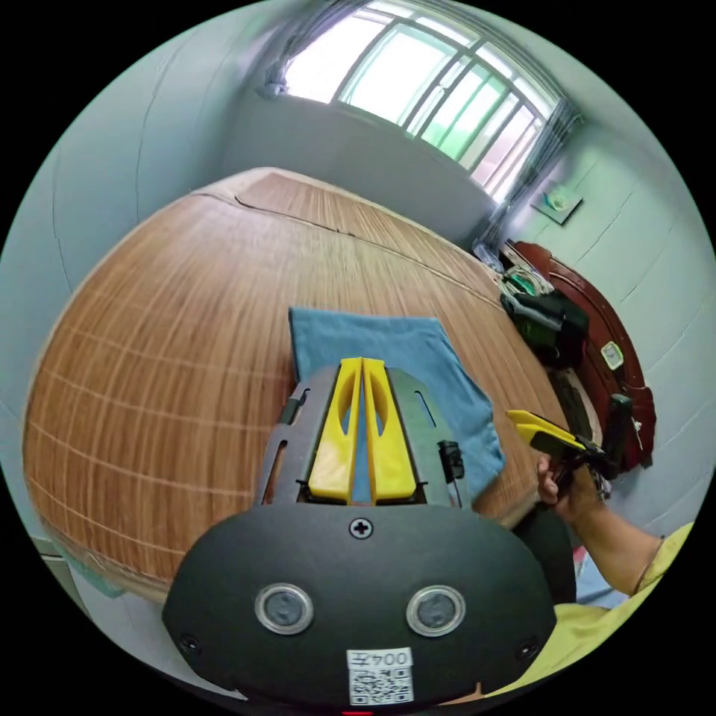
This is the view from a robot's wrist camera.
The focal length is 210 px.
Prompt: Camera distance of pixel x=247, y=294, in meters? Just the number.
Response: 0.271

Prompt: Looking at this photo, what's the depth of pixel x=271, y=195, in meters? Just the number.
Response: 0.521

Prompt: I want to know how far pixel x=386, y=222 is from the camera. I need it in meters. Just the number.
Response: 0.816

